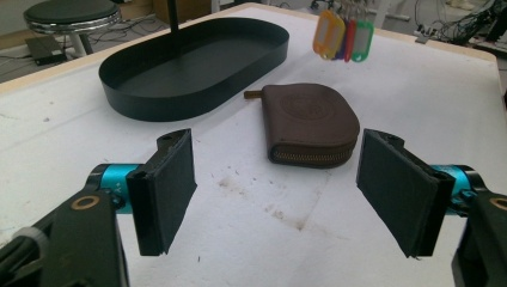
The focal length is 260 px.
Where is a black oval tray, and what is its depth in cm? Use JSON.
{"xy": [171, 77], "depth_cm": 34.4}
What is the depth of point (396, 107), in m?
0.315
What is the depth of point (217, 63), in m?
0.379
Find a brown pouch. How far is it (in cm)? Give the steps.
Pixel: (310, 118)
Edges: (264, 126), (359, 126)
Apparent size = 359 - 264 = 95 px
Real size: about 8.6 cm
Distance from the camera = focal length * real size / apparent size = 260 * 8.6 / 95 = 23.5 cm
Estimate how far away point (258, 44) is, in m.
0.440
